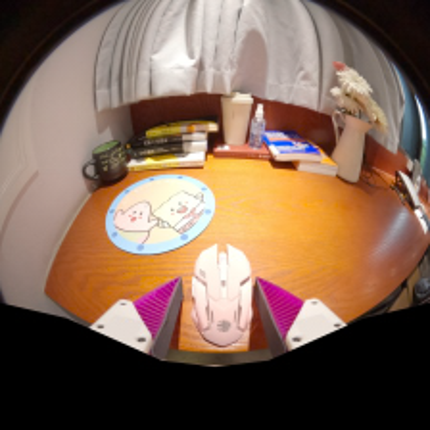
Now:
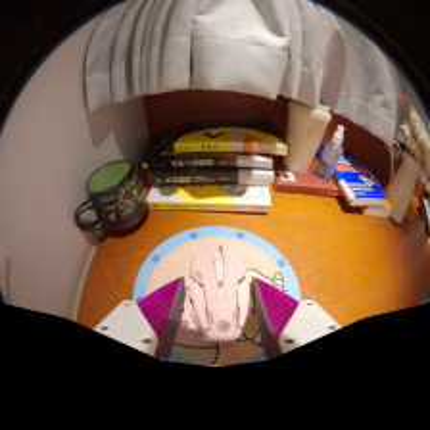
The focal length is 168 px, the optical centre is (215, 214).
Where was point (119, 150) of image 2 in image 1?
[113, 138]
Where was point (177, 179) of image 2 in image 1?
[146, 152]
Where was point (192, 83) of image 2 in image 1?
[151, 94]
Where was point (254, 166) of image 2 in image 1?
[193, 139]
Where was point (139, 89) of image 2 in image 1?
[125, 99]
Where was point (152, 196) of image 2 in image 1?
[131, 163]
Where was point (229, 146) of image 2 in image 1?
[178, 129]
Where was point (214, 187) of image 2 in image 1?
[169, 155]
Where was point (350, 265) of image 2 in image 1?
[270, 196]
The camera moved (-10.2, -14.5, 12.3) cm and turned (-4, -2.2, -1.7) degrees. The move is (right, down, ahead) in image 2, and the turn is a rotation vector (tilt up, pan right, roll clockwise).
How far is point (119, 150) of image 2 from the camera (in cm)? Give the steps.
In image 1: (113, 138)
Lens distortion: too large to triangulate
Depth by eye ~ 28.7 cm
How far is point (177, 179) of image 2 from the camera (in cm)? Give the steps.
In image 1: (146, 152)
Lens distortion: too large to triangulate
Depth by eye ~ 28.3 cm
